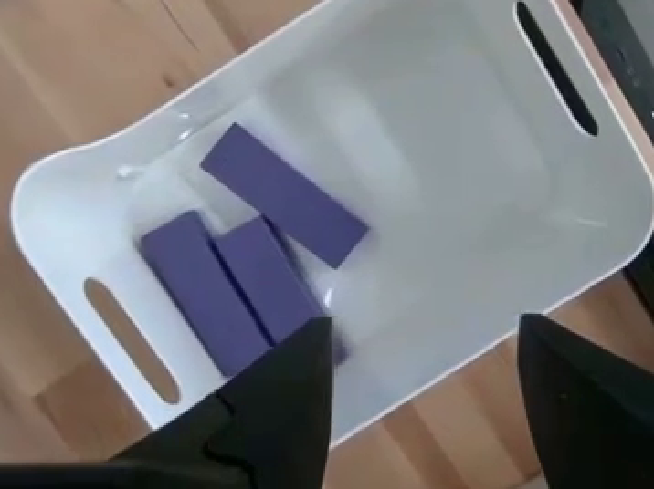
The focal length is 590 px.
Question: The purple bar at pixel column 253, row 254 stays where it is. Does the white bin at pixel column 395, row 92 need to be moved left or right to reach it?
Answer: left

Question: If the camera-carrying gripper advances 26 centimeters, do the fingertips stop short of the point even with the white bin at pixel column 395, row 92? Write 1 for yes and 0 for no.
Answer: 0

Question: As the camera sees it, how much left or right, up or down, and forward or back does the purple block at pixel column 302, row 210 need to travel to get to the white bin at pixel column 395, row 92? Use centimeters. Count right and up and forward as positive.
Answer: [4.2, 5.5, 0.8]

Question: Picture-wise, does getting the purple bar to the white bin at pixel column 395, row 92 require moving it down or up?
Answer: up

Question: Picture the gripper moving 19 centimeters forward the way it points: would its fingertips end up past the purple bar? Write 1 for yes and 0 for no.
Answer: 1

